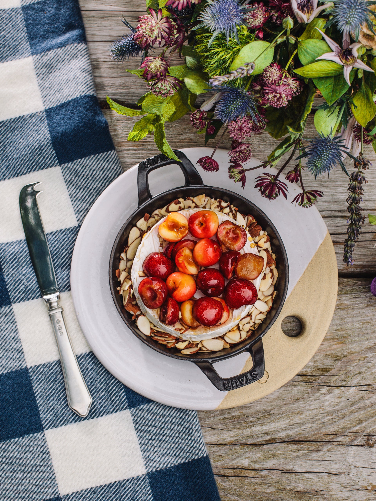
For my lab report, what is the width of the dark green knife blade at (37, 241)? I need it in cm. about 1.8cm
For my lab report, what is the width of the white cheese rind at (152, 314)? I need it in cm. about 11.4cm
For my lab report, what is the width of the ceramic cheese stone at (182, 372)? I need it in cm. about 23.7cm
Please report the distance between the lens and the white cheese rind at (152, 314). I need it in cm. about 39.2cm
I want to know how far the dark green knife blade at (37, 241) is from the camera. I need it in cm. about 42.2cm
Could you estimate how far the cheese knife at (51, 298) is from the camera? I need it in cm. about 41.7cm
